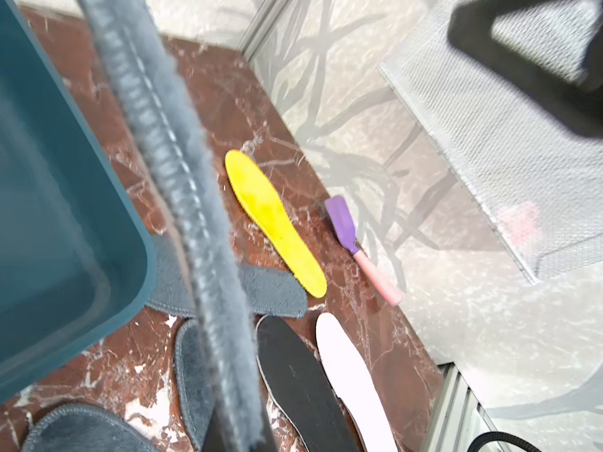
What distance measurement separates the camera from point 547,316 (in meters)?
0.547

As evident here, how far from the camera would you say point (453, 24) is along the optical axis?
140 millimetres

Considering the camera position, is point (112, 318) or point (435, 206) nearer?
point (112, 318)

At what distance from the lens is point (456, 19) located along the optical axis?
140 mm

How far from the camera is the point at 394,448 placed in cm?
39.9

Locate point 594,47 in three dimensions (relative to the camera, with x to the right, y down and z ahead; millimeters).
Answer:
(116, -67, 152)

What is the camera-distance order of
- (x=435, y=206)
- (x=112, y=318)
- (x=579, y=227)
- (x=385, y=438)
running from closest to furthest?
(x=112, y=318)
(x=385, y=438)
(x=579, y=227)
(x=435, y=206)

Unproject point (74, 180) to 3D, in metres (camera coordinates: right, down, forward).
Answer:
(-0.201, -0.038, 0.242)

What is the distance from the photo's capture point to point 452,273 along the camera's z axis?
0.598 m

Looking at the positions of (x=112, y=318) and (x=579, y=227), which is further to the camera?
(x=579, y=227)

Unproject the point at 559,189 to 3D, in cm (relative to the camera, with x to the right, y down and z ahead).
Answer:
(31.6, -4.1, 45.7)

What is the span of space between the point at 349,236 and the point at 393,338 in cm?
17.2

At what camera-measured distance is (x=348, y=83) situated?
2.009 ft

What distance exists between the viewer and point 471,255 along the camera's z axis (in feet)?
1.897

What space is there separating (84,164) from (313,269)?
1.043 ft

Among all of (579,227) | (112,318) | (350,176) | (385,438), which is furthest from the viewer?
(350,176)

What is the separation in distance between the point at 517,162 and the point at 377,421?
0.363 meters

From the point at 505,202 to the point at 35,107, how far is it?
55.7 cm

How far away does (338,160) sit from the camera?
65.3 centimetres

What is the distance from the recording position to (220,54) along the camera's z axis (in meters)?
0.585

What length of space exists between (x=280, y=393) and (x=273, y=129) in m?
0.431

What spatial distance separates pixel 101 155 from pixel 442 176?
52.3 centimetres
